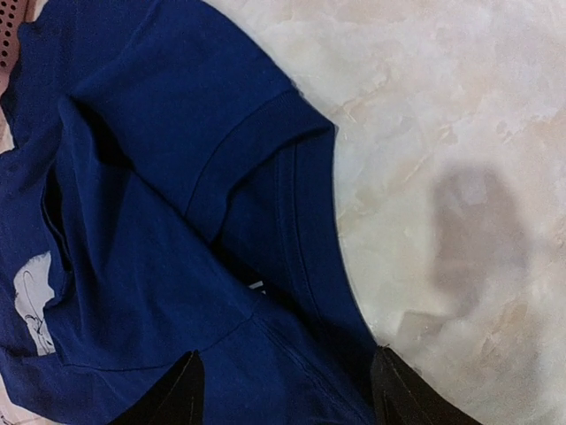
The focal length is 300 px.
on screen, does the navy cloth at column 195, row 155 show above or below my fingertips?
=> Above
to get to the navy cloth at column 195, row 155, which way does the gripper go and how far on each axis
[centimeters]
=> Left 4.6 centimetres, up 5.1 centimetres and forward 8.5 centimetres
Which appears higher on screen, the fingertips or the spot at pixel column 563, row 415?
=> The fingertips
